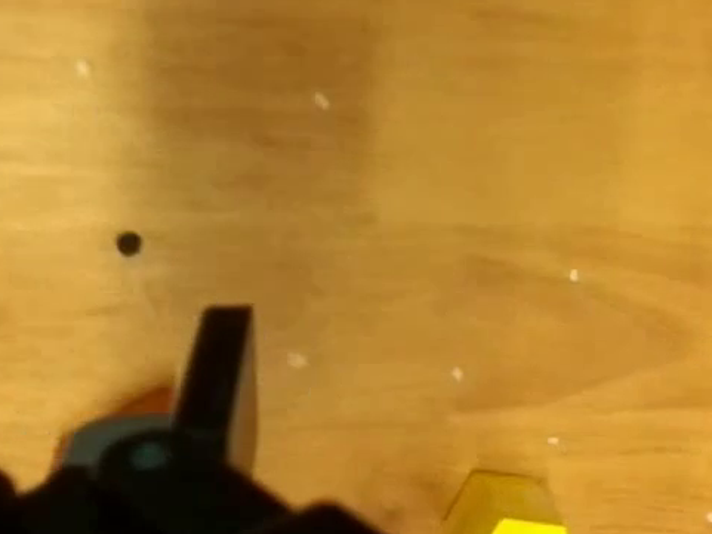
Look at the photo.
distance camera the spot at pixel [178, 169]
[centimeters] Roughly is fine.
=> 39
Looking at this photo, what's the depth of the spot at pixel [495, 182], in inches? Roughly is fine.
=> 16
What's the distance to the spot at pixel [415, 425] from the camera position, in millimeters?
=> 429
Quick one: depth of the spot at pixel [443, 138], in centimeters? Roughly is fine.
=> 41
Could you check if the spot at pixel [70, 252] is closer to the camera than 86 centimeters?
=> Yes
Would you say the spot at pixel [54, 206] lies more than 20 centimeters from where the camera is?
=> Yes
